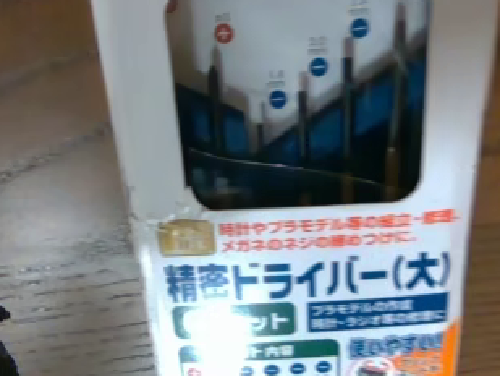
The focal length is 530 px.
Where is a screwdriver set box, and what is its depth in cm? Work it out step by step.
Pixel: (298, 15)
Endpoints: (123, 173), (474, 173)
Size in the image = 474 - 123 = 351 px
Physical size: about 7.3 cm
Depth = focal length * physical size / size in the image = 530 * 7.3 / 351 = 11.0 cm
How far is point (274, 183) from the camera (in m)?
0.11
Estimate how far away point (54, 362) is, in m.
0.15
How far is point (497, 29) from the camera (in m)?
0.12
